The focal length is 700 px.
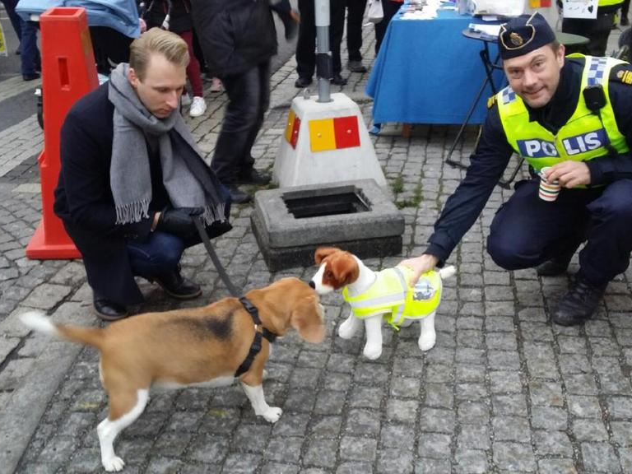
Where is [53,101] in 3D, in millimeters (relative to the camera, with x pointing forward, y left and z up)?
(4316, 1588, 819)

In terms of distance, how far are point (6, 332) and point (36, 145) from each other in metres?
3.50

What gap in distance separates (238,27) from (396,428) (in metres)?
3.09

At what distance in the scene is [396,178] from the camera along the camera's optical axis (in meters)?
5.62

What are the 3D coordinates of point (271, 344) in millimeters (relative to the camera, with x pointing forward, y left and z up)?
(3157, 200, -482)

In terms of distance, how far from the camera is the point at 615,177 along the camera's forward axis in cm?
337

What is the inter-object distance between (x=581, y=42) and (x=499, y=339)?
3069mm

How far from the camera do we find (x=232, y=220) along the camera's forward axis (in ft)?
16.3

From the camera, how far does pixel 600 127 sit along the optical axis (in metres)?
3.28

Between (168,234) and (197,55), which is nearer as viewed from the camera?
(168,234)

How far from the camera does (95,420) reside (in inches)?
122

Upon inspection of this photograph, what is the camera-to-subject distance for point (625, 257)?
137 inches

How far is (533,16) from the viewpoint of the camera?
3.19 m

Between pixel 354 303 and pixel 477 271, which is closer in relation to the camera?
pixel 354 303

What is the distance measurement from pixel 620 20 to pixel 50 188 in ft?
31.7

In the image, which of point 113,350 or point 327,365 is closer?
point 113,350

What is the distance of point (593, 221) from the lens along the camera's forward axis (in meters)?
3.62

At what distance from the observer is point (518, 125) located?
3442 millimetres

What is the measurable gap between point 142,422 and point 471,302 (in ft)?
6.11

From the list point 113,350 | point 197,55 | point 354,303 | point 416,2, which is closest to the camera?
point 113,350

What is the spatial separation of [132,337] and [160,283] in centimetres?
138

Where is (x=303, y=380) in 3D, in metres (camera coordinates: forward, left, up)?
(3.31, 0.06, -0.68)

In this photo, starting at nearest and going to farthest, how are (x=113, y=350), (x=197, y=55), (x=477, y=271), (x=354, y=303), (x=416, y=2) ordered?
(x=113, y=350) → (x=354, y=303) → (x=477, y=271) → (x=416, y=2) → (x=197, y=55)
